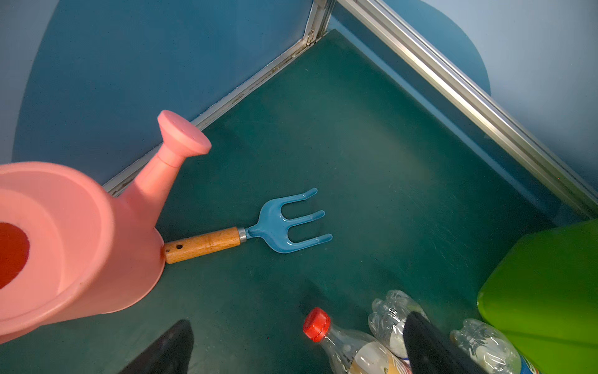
Which horizontal side of the blue hand fork at x=277, y=226 does the robot's hand occupy in the photo?
A: right B: left
=> A
In this wrist camera shot, should the pink watering can at x=64, y=246 be moved to the right or to the left to line up with the gripper?
A: right B: left
=> A
From the camera's view, does the red-capped bottle at x=316, y=320 sit to the right or to the left of the pink watering can at x=64, y=246?
A: right B: left
=> A
Measured from the camera, is the blue hand fork at x=277, y=226 farther or closer than the pink watering can at x=64, y=246?
A: closer B: farther
=> B
which way vertically in the image should the gripper go to move toward the pink watering can at x=64, y=246, down or up?
A: down B: up
=> B
In comparison to the pink watering can at x=64, y=246, how is the red-capped bottle at x=316, y=320 placed relative to the camera: farther or closer?
A: farther B: closer
=> A
